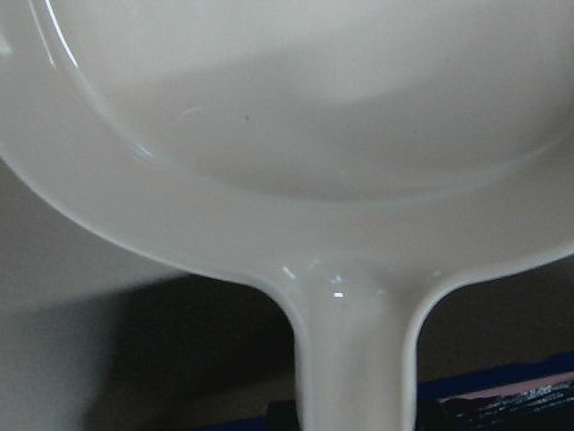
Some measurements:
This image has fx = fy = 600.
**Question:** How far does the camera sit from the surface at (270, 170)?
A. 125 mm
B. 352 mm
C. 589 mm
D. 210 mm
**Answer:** D

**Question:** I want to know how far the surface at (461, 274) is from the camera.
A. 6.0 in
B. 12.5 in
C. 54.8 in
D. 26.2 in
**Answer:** A

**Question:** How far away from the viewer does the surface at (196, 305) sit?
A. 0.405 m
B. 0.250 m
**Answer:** B

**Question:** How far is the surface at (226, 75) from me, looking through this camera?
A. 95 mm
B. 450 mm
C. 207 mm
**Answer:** C

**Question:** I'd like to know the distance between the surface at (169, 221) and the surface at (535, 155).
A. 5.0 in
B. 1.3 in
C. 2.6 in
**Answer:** A

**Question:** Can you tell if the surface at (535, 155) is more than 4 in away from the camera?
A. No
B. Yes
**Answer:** B

